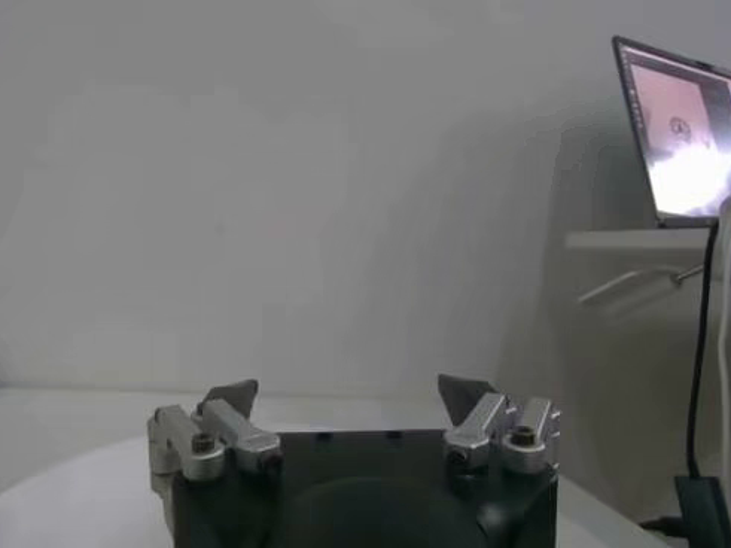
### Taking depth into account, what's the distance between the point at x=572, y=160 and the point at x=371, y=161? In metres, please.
0.281

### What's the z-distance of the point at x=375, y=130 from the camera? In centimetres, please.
57.1

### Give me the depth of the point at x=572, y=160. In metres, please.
0.663

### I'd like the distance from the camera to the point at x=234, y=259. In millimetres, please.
527

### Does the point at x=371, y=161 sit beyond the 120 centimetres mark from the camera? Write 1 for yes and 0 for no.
0

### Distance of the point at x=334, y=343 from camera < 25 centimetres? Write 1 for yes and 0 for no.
0

